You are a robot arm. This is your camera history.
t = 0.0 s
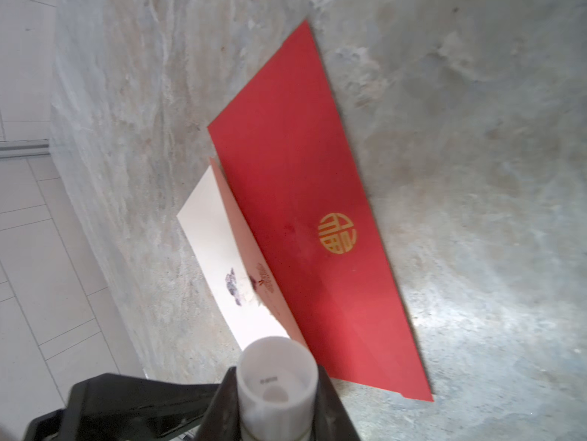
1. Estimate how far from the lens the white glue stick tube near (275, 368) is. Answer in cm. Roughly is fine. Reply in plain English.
Roughly 8 centimeters.
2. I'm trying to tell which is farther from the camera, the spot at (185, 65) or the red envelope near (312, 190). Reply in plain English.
The spot at (185, 65), it's more distant.
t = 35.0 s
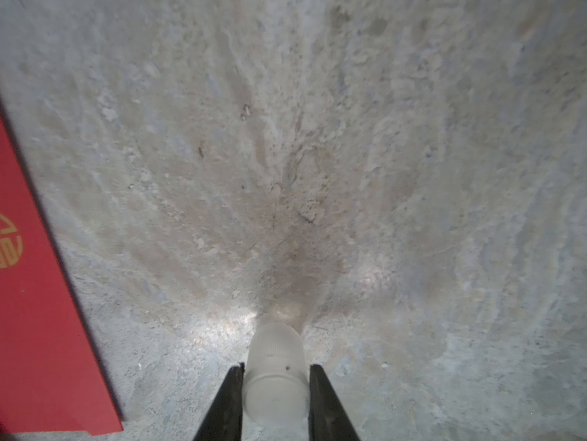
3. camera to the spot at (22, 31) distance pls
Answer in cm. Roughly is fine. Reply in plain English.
The spot at (22, 31) sits about 9 centimeters away.
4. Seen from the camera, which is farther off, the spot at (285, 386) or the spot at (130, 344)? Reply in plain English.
It's the spot at (130, 344).
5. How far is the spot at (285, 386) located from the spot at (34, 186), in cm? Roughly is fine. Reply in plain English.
Around 13 centimeters.
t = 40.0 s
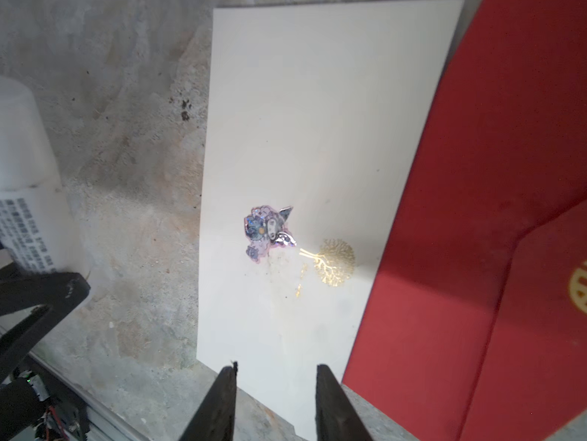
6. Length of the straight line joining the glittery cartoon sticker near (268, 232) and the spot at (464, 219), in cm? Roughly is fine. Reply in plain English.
It's about 9 centimeters.
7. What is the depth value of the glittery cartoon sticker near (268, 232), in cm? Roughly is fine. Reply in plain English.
Depth: 15 centimeters.
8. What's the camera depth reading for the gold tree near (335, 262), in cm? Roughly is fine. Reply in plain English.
The camera is 13 centimeters from the gold tree near (335, 262).
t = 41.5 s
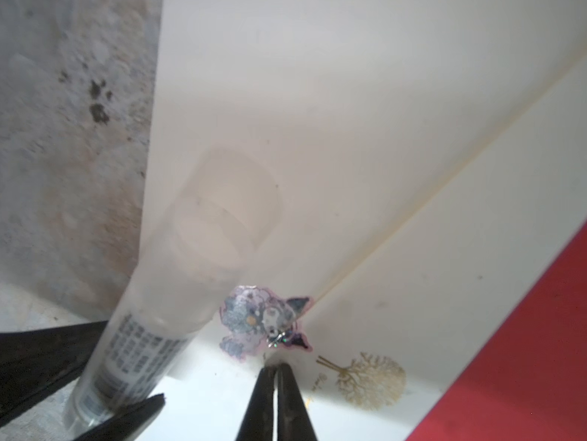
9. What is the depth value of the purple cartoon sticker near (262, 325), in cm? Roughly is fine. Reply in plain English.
Roughly 9 centimeters.
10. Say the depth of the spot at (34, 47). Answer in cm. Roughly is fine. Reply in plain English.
Somewhere near 7 centimeters.
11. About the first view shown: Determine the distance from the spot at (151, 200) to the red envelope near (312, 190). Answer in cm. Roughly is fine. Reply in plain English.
Roughly 25 centimeters in a straight line.
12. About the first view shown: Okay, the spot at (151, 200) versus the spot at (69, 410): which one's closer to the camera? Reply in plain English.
The spot at (69, 410) is in front.
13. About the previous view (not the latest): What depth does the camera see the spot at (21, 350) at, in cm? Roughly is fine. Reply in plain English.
I'd estimate 10 centimeters.
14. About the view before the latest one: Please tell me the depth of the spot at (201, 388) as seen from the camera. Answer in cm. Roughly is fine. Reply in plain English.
Close to 20 centimeters.
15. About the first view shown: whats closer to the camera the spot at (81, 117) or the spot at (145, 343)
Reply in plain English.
The spot at (81, 117).
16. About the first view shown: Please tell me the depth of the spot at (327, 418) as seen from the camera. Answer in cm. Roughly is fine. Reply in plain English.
That's 6 centimeters.
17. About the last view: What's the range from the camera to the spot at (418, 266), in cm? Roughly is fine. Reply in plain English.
I'd estimate 7 centimeters.
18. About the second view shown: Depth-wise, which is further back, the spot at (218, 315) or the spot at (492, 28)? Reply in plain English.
The spot at (218, 315), by depth.
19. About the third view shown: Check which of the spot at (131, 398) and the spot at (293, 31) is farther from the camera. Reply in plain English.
Looks like the spot at (131, 398).
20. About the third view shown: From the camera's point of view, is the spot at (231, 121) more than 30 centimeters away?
No
